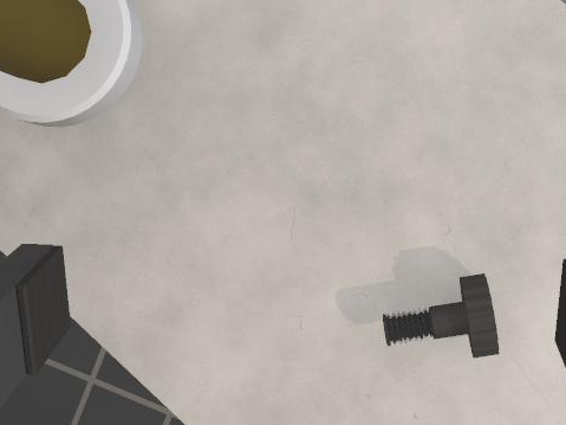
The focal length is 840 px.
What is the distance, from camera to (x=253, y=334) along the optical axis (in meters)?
0.429

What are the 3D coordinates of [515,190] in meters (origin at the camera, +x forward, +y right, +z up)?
(0.410, 0.116, 0.011)

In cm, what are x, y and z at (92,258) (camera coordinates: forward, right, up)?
(44.4, -9.7, -2.4)

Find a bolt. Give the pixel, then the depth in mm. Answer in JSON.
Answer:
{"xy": [451, 320], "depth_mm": 387}

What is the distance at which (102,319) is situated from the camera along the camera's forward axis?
1.452 feet

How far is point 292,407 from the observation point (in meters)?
0.425

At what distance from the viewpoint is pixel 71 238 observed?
0.447 meters

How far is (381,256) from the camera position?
1.379 ft

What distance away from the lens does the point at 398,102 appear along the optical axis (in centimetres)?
42.1

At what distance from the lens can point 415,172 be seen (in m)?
0.419

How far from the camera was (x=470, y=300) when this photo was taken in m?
0.377
